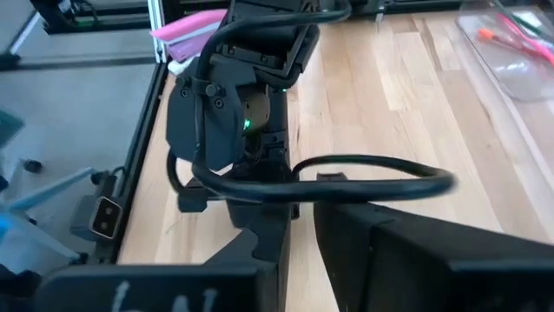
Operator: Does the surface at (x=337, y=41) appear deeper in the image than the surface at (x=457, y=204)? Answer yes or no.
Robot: yes
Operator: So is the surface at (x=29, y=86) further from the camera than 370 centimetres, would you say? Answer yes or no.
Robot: no
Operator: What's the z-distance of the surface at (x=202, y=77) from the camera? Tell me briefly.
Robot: 19.3 centimetres, roughly.
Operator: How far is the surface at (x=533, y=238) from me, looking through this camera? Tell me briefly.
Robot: 32.9 centimetres, roughly.
